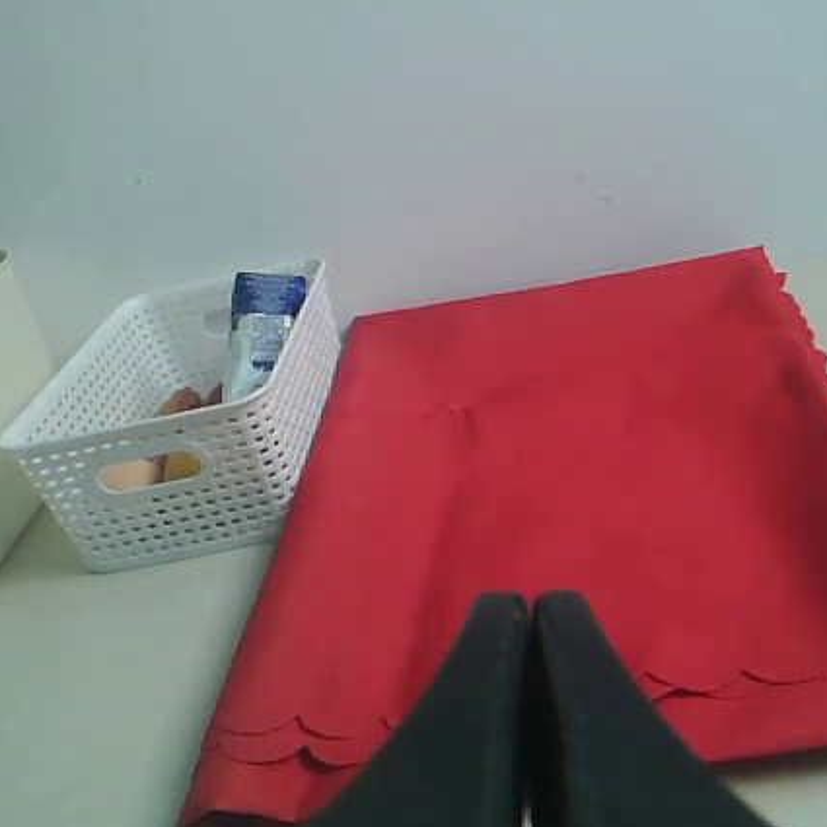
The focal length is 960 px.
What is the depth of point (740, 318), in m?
0.620
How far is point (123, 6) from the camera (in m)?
0.589
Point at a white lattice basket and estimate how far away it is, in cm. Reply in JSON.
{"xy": [162, 345], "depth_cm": 68.5}
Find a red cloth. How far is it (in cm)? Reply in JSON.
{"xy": [641, 438], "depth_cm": 52.3}
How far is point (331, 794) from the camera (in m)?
0.346
